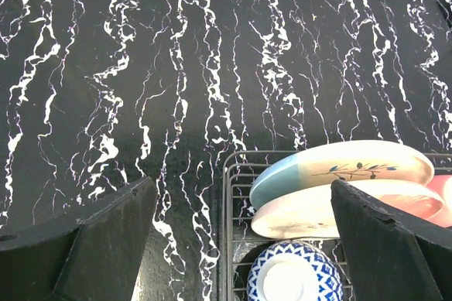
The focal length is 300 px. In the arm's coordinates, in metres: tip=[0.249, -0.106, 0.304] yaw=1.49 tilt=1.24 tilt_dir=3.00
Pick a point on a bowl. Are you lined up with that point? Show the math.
Bowl: pixel (295, 285)
Where the gripper would land if lowered straight down: (209, 237)
Gap right in the picture ≈ 0.087 m
Gap up in the picture ≈ -0.055 m
Picture right, in the arm's axes = (cos(yaw), sin(yaw)) = (cos(1.49), sin(1.49)) = (0.081, 0.997)
Picture up, in the arm's axes = (-sin(yaw), cos(yaw)) = (-0.997, 0.081)
Move = gap right * picture right + gap up * picture up = 0.087 * (0.081, 0.997) + (-0.055) * (-0.997, 0.081) = (0.062, 0.082) m
Target = tip + move = (0.249, -0.106) + (0.062, 0.082) = (0.311, -0.024) m
Distance to move = sqrt(0.062^2 + 0.082^2) = 0.103 m
Lined up (within 0.02 m)? 0.103 >= 0.02, so no
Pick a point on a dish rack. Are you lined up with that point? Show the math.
Dish rack: pixel (243, 245)
Where the gripper would land if lowered straight down: (209, 237)
Gap right in the picture ≈ 0.048 m
Gap up in the picture ≈ -0.009 m
Picture right, in the arm's axes = (cos(yaw), sin(yaw)) = (cos(1.49), sin(1.49)) = (0.081, 0.997)
Picture up, in the arm's axes = (-sin(yaw), cos(yaw)) = (-0.997, 0.081)
Move = gap right * picture right + gap up * picture up = 0.048 * (0.081, 0.997) + (-0.009) * (-0.997, 0.081) = (0.013, 0.047) m
Target = tip + move = (0.249, -0.106) + (0.013, 0.047) = (0.262, -0.059) m
Distance to move = sqrt(0.013^2 + 0.047^2) = 0.049 m
Lined up (within 0.02 m)? 0.049 >= 0.02, so no
